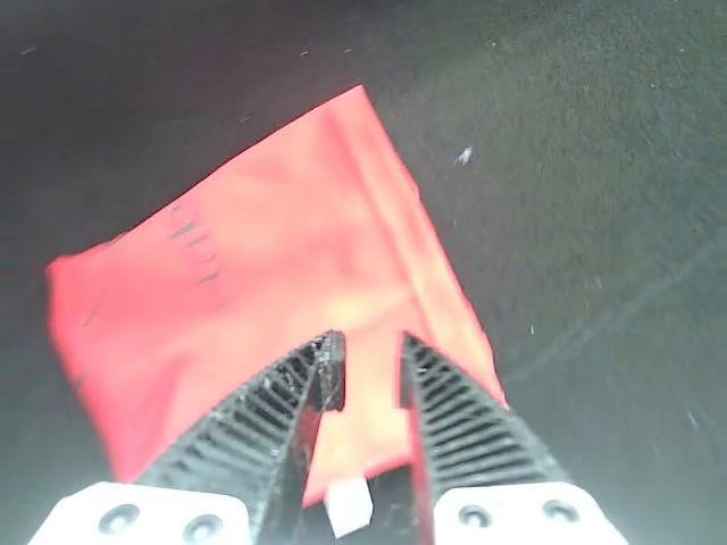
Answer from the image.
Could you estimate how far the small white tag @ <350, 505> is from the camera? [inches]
around 8.1 inches
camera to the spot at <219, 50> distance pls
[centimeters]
around 25.8 centimeters
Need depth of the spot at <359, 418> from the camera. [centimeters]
around 19.7 centimeters
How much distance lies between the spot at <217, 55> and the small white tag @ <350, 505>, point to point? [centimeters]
around 21.8 centimeters
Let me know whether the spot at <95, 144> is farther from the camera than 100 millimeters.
yes
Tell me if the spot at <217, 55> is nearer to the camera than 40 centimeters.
yes
